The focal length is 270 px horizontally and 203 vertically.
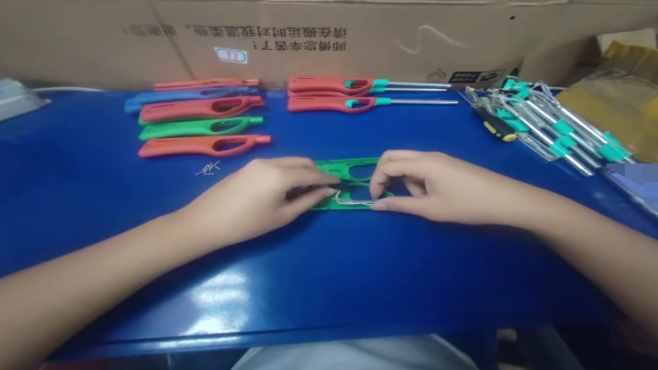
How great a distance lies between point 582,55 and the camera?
14.78 inches

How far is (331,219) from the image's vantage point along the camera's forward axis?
0.923 ft

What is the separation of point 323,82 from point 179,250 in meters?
0.325

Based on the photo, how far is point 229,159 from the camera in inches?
13.17

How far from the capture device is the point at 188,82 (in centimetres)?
38.0

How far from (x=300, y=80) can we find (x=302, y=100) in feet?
0.143

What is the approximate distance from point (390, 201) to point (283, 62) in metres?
0.300

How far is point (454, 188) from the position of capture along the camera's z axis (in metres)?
0.224

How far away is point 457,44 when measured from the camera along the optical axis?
1.087 feet

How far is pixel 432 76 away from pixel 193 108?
0.365 m

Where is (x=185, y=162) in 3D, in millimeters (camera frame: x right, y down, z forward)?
(-169, -36, 324)

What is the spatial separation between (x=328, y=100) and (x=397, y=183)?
0.194 m

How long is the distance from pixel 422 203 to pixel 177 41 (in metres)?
0.401

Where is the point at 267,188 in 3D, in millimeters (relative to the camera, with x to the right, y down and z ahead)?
(-48, 2, 220)

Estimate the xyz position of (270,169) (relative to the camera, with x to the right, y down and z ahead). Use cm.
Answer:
(-4.8, -1.7, 22.4)

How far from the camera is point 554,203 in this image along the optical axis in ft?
0.695

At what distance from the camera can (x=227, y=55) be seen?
0.344 m

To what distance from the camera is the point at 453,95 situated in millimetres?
418
